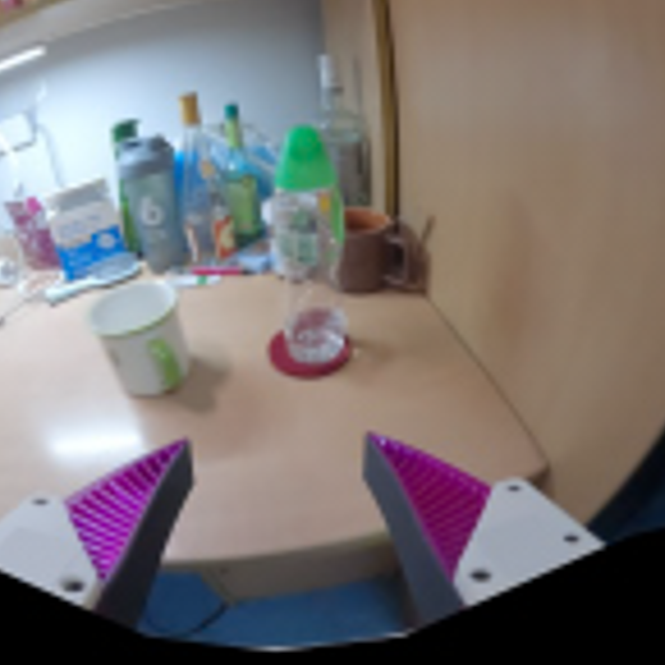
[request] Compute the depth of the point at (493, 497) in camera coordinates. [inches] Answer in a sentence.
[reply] In camera coordinates, the point at (493, 497) has a depth of 4.1 in.
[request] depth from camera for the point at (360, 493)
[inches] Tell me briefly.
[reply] The scene depth at the point at (360, 493) is 11.8 in.
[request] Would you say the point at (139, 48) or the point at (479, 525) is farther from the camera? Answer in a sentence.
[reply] Comparing the point at (479, 525) and the point at (139, 48), the more distant object is the point at (139, 48).
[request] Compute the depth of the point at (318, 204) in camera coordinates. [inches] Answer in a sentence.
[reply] The point at (318, 204) has a depth from the camera of 12.3 in.
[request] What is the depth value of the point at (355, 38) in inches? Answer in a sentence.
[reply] From the lens, the point at (355, 38) is about 18.2 in away.
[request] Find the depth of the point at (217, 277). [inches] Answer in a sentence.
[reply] The distance between the lens and the point at (217, 277) is 23.1 in.
